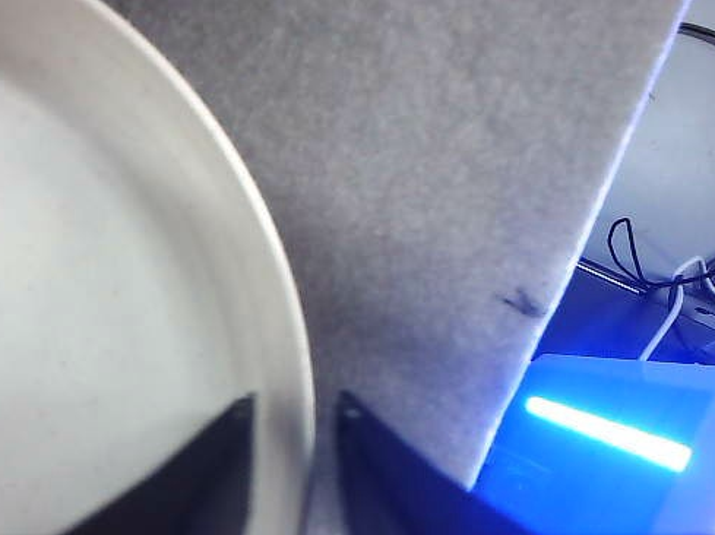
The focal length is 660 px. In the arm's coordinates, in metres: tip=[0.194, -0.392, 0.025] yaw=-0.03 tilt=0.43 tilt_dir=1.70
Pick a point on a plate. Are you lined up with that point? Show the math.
Plate: at (56, 278)
Spot straight below the gripper: (295, 414)
Gap right in the picture ≈ -0.054 m
Gap up in the picture ≈ 0.027 m
Picture right, in the arm's axes = (cos(yaw), sin(yaw)) = (cos(-0.03), sin(-0.03)) = (1.000, -0.030)
Picture up, in the arm's axes = (-sin(yaw), cos(yaw)) = (0.030, 1.000)
Move = gap right · picture right + gap up · picture up = -0.054 · (1.000, -0.030) + 0.027 · (0.030, 1.000) = (-0.053, 0.029) m
Target = tip + move = (0.194, -0.392) + (-0.053, 0.029) = (0.141, -0.363) m
Length of the move = √((-0.053)² + 0.029²) = 0.060 m
Lined up (within 0.02 m)? 0.060 ≥ 0.02, so no
